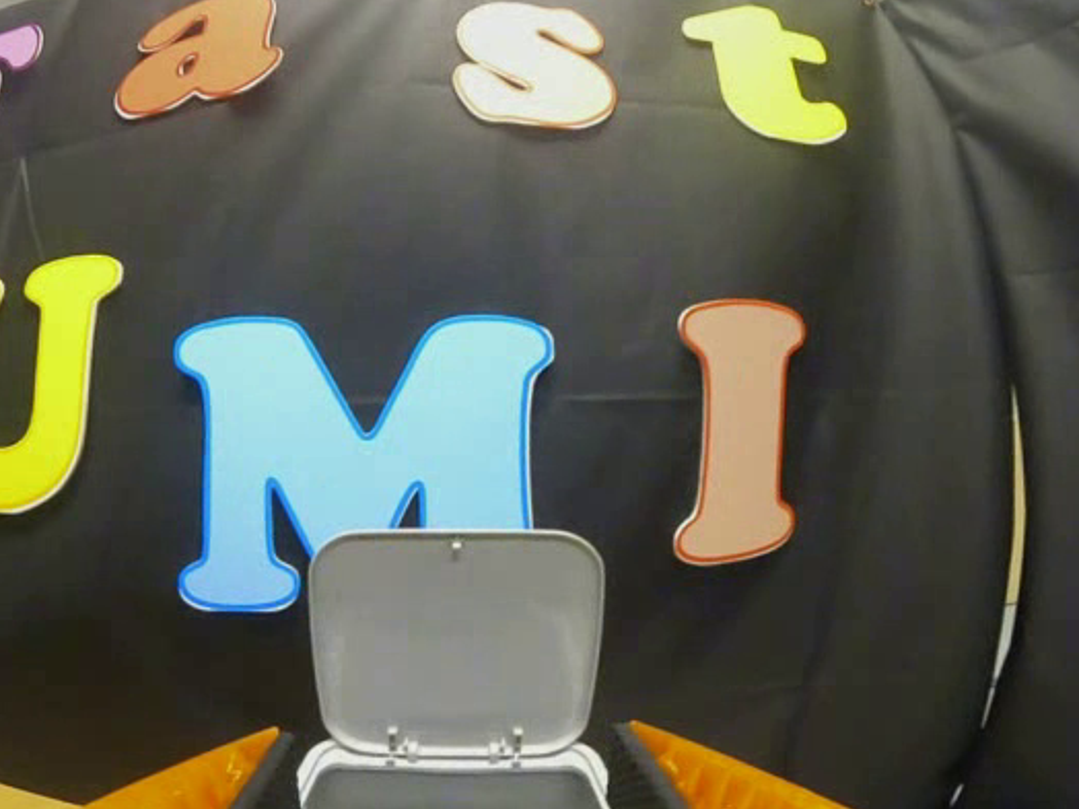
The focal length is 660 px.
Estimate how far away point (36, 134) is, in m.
0.592
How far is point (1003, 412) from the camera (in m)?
0.531
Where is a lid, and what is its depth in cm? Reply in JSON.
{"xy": [454, 610], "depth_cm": 40.3}
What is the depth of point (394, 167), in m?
0.592
